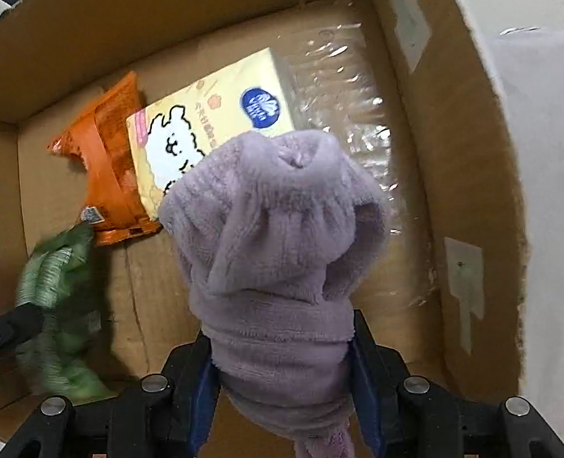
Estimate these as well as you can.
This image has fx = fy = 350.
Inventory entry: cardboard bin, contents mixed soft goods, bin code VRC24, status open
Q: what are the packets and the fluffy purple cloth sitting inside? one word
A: Box
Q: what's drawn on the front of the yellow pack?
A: It has a white cartoon animal outlined in black.
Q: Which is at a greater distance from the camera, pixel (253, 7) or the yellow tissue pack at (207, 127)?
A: pixel (253, 7)
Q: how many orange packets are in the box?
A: There is one orange packet.
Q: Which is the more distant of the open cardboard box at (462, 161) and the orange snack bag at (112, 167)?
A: orange snack bag
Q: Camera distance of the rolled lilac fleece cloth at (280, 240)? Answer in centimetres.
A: 7.8
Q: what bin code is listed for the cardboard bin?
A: The bin code is VRC24.
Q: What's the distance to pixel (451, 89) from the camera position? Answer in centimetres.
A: 11.3
